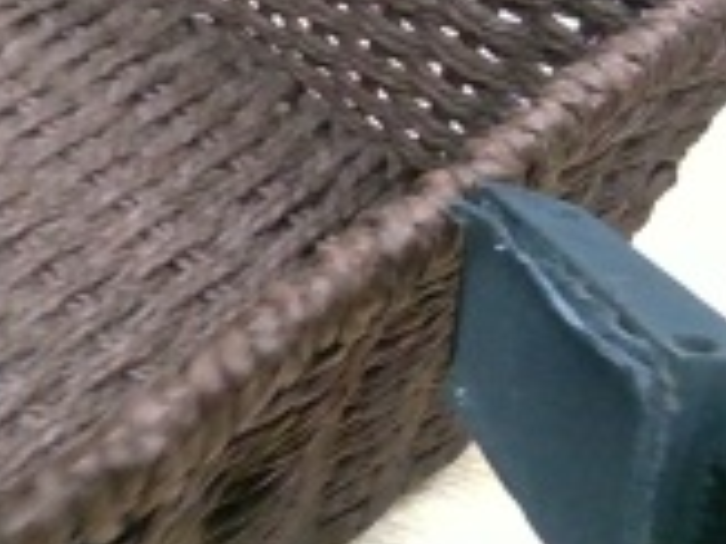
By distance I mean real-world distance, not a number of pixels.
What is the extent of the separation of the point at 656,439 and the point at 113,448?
0.04m

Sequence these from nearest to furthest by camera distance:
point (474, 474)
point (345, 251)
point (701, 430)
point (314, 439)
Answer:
point (701, 430) → point (345, 251) → point (314, 439) → point (474, 474)

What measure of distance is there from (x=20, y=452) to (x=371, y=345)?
114mm

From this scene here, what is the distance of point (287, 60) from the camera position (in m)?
0.28

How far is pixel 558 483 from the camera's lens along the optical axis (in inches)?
3.59

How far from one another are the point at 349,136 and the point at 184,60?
5.5 centimetres

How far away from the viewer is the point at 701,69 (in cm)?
18.1

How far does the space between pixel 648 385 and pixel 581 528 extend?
0.02 metres

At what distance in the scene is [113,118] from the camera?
0.27m

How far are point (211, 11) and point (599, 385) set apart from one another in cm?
23.1

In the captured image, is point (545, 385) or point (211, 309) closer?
point (545, 385)

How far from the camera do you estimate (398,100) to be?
0.26 meters

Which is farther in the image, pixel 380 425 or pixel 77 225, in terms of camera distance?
pixel 77 225

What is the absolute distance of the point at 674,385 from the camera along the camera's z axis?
0.08m

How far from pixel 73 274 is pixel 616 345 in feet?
0.58

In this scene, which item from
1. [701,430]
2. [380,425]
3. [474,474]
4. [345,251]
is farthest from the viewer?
[474,474]

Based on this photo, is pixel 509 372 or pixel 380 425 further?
pixel 380 425

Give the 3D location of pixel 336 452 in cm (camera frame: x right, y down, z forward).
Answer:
(-0.5, 2.8, 15.9)

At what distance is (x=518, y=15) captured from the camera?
0.23 metres

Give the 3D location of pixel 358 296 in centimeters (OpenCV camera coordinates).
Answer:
(-0.1, 0.3, 10.7)

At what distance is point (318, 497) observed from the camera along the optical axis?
0.17 metres

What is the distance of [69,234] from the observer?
0.789 ft

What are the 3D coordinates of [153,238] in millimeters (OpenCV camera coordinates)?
(-53, -8, 244)
